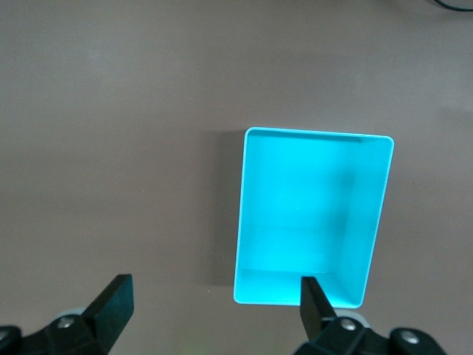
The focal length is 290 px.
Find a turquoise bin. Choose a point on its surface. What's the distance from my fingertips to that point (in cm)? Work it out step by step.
Where the fingertips would meet: at (219, 282), depth ≈ 16.4 cm
Turquoise bin: at (314, 185), depth ≈ 57.3 cm
Ahead = object depth − fingertip depth = 57.3 − 16.4 = 40.9 cm
Right of the fingertips ≈ 16.3 cm
Down from the fingertips ≈ -4.7 cm
Straight-line distance = √(ahead² + right² + down²) = √(40.9² + 16.3² + (-4.7)²) = 44.3 cm
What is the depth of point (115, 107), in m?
0.535
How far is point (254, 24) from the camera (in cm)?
50.5
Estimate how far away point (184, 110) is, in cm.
53.8
